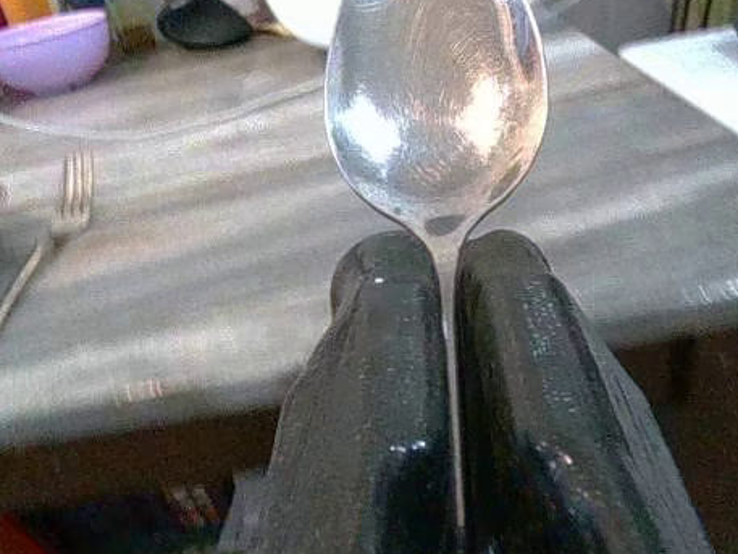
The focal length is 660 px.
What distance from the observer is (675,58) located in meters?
0.463

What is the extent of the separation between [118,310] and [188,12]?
0.539m

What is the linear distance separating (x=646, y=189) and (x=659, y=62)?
21.9cm

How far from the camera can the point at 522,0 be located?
0.116 meters

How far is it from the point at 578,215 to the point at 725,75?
8.63 inches

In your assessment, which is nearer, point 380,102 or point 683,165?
point 380,102

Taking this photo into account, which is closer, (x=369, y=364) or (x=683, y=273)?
(x=369, y=364)

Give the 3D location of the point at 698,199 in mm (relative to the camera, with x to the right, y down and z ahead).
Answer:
(147, -35, 284)

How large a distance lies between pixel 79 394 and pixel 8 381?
37mm

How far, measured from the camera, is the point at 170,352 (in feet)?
0.853

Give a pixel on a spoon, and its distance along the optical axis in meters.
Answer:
[435,62], 0.114 meters

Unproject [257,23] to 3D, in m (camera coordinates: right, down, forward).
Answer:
(-0.131, -0.299, 0.759)

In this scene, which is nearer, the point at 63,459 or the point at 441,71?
the point at 441,71

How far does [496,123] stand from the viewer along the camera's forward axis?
11.0 cm

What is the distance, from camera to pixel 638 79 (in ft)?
1.385

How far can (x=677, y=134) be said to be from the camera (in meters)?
0.344

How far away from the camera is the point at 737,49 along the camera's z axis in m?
0.456

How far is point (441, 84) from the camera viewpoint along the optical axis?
0.113 meters
